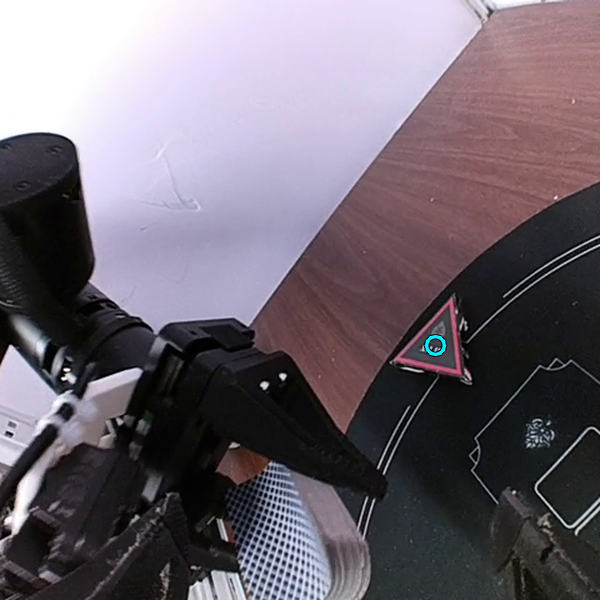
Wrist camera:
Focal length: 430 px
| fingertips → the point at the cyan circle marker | 203 mm |
